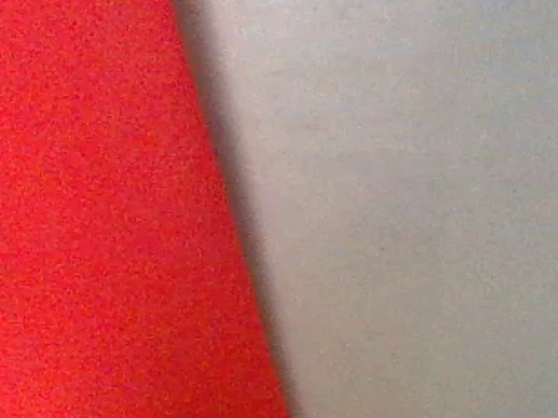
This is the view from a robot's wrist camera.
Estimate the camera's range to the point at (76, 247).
Approximately 7.7 centimeters
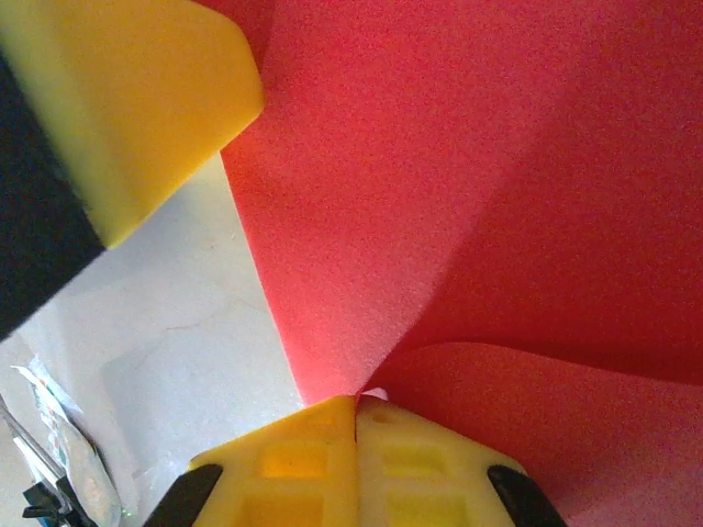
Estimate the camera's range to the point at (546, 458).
Approximately 7.3 centimeters
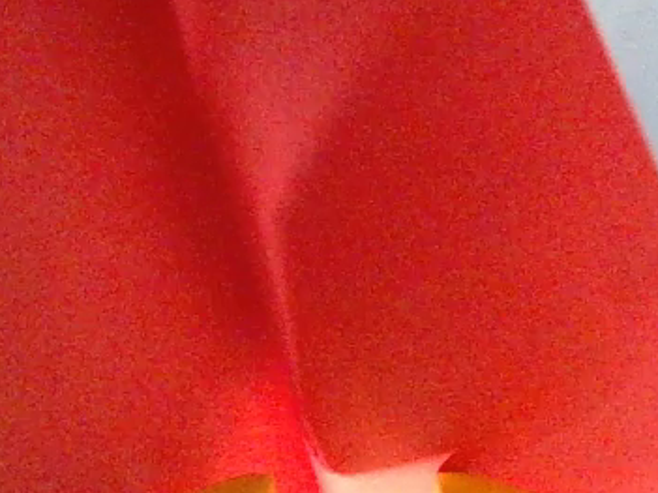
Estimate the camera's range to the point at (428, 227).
Approximately 9.8 centimeters
